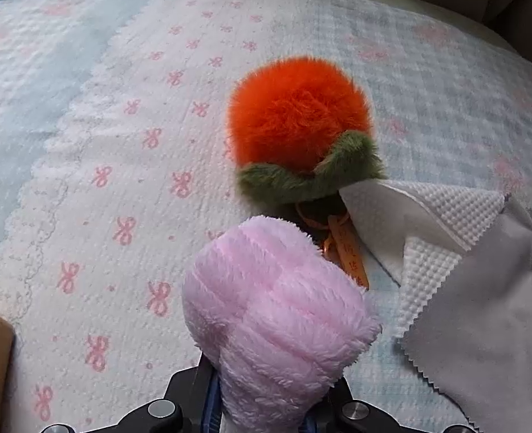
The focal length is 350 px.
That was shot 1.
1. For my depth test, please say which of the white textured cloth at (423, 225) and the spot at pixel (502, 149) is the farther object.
spot at pixel (502, 149)
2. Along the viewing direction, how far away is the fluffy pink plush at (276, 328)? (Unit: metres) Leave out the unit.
0.075
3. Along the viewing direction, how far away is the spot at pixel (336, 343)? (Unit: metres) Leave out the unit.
0.074
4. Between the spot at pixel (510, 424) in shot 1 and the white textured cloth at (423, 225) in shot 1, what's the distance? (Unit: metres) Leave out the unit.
0.111
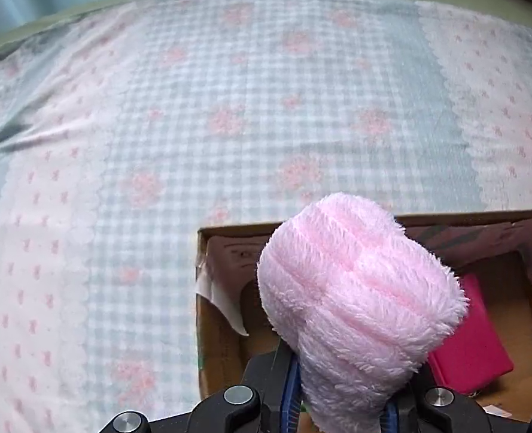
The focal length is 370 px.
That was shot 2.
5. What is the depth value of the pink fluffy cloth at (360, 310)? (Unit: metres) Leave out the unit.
0.076
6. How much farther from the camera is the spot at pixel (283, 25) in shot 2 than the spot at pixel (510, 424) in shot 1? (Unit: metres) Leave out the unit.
0.361
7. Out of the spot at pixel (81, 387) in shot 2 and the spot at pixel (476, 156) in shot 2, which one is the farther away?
spot at pixel (476, 156) in shot 2
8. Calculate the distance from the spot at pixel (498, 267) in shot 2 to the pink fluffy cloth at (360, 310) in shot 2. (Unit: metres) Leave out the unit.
0.324
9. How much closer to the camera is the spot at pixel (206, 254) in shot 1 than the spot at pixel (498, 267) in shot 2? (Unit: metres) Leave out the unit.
0.227
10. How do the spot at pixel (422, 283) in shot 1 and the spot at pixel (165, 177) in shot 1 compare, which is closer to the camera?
spot at pixel (422, 283) in shot 1
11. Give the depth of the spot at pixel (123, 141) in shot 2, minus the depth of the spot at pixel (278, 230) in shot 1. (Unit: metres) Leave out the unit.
0.325
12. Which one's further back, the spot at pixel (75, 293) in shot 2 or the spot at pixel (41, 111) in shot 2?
spot at pixel (41, 111) in shot 2
